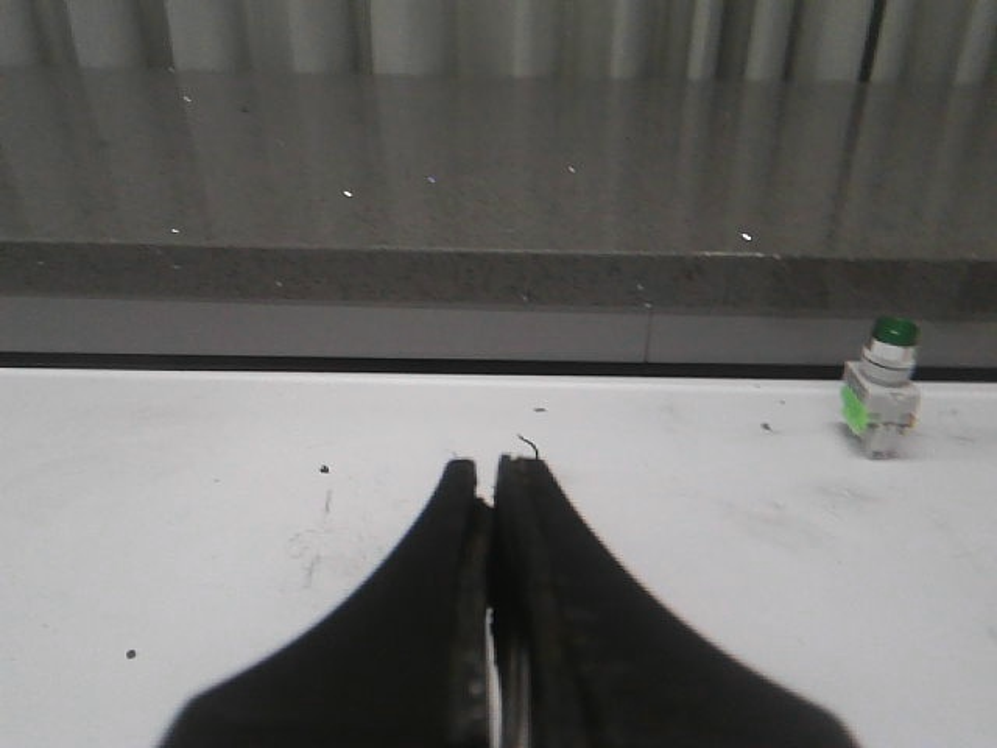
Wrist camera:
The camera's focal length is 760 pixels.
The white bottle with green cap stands 83 mm high.
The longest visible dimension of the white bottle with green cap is 85 mm.
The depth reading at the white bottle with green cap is 444 mm.
